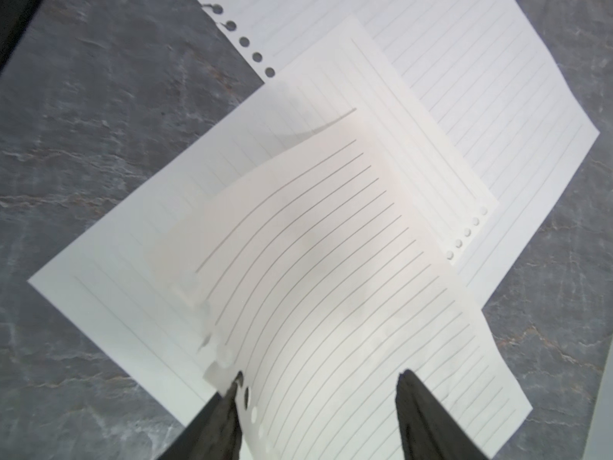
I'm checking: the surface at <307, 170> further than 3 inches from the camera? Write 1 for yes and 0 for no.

1

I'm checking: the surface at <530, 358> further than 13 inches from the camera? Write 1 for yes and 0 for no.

0

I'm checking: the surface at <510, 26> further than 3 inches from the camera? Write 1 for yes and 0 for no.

1

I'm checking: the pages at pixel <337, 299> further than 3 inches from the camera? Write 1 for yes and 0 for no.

1

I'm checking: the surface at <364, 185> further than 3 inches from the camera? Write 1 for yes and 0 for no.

1

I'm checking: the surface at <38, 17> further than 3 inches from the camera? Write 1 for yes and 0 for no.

1

